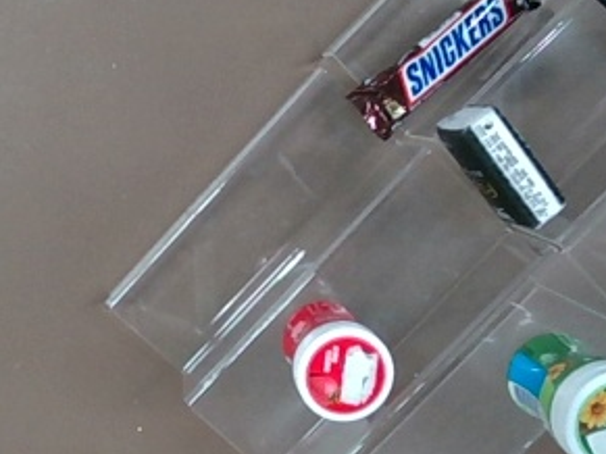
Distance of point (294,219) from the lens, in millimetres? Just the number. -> 593
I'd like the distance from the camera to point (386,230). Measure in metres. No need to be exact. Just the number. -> 0.60
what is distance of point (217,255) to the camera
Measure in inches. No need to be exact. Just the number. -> 23
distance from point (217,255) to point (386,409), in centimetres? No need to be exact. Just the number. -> 16
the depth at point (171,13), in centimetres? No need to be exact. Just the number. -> 57
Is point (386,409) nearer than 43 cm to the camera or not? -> nope
